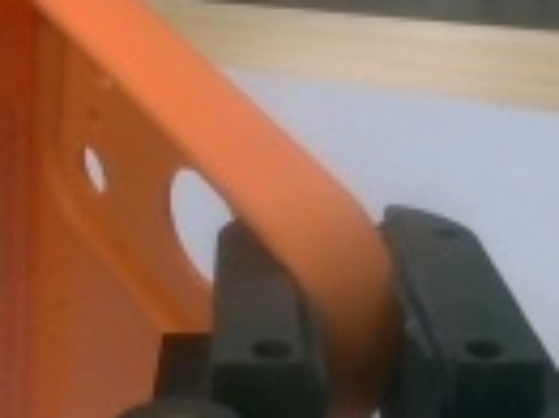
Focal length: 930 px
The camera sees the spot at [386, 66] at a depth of 527 millimeters.
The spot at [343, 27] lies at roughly 569 millimeters from the camera.
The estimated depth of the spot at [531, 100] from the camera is 475 millimeters.
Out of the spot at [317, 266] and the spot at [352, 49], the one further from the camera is the spot at [352, 49].
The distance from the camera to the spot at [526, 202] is 383 millimeters.
